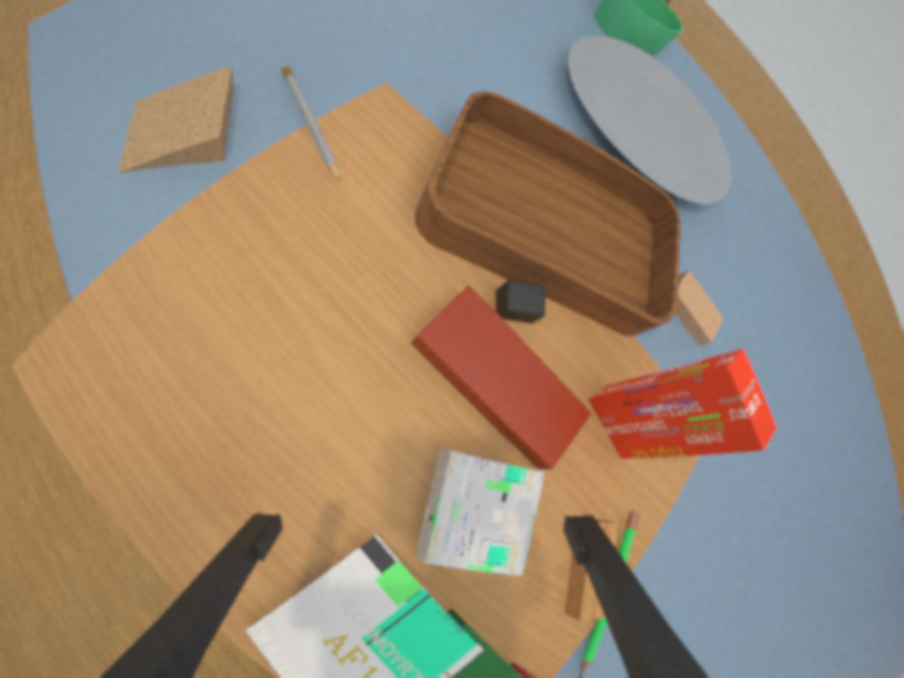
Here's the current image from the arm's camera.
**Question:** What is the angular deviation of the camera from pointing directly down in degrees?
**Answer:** 23

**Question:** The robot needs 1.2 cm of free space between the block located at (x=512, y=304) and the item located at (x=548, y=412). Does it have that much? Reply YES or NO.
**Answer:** NO.

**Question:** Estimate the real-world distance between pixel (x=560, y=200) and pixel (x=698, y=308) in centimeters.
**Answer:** 15.6

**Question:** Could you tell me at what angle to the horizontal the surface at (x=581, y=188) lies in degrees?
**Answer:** 1

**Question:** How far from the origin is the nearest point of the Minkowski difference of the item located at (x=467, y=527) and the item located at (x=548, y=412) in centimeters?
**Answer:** 0.6

